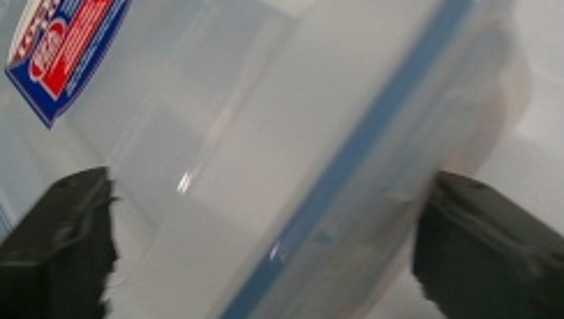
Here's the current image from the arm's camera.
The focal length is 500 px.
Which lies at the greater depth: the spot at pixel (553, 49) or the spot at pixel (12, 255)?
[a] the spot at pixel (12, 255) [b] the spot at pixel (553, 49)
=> [b]
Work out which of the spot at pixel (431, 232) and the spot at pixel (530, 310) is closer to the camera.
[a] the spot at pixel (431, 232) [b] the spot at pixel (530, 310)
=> [b]
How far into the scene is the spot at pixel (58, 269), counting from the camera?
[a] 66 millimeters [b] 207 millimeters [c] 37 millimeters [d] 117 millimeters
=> [a]
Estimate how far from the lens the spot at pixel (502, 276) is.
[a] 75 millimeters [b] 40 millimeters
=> [a]
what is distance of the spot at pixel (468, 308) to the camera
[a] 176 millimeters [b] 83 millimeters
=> [b]
